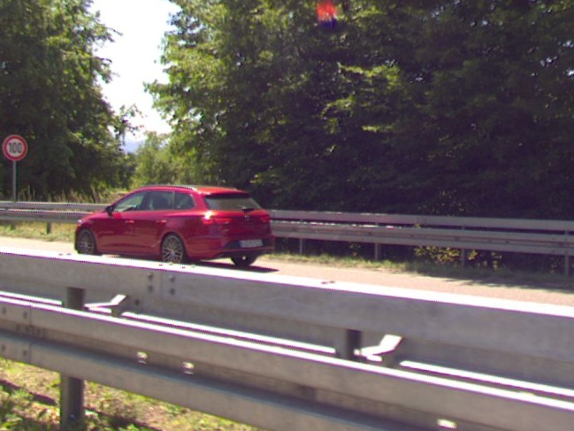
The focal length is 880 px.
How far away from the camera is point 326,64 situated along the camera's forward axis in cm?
2009

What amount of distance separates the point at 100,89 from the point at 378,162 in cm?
2545

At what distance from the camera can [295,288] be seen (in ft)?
45.3

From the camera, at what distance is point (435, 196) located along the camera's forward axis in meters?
17.2

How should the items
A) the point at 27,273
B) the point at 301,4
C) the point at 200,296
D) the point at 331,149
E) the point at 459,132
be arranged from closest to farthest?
the point at 200,296 < the point at 27,273 < the point at 459,132 < the point at 331,149 < the point at 301,4

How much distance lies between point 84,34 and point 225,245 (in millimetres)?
30654

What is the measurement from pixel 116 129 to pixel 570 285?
28.4 metres

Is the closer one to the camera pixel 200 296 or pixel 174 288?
pixel 200 296

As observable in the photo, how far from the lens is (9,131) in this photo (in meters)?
35.9

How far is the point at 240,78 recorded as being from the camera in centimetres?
2339

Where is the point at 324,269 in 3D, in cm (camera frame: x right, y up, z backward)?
(57, -77, -1325)

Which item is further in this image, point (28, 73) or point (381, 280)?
point (28, 73)

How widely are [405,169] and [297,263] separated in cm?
642

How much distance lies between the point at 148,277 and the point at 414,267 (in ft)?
18.2

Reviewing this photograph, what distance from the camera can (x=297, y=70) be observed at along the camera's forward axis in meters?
21.5

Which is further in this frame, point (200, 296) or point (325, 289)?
point (325, 289)

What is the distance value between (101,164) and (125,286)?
80.7 feet

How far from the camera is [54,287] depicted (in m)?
14.1

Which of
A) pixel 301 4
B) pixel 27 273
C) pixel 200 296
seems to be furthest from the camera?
pixel 301 4

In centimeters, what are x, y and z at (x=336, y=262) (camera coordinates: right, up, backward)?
(76, -68, -1338)

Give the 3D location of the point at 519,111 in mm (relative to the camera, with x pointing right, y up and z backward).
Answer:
(4506, 1931, -16694)

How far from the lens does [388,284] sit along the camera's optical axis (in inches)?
579

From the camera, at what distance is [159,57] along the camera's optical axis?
2368cm
